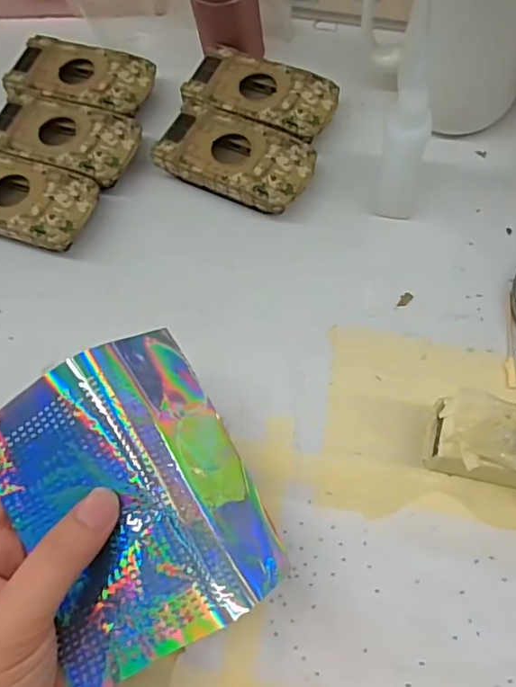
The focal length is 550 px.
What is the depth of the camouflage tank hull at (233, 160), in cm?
34.7
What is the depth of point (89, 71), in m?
0.370
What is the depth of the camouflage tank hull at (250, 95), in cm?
36.8
